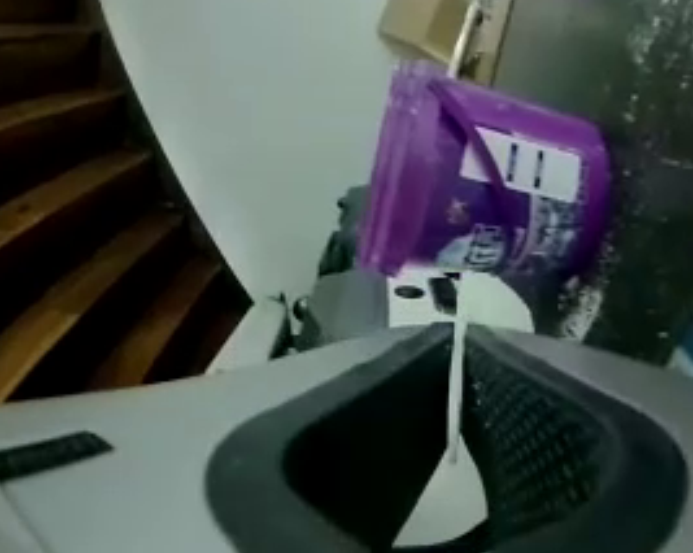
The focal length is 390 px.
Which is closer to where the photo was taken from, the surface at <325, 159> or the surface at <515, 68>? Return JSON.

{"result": "surface at <515, 68>"}

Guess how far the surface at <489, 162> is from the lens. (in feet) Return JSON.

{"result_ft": 0.7}

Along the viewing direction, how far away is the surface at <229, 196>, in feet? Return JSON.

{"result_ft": 5.5}

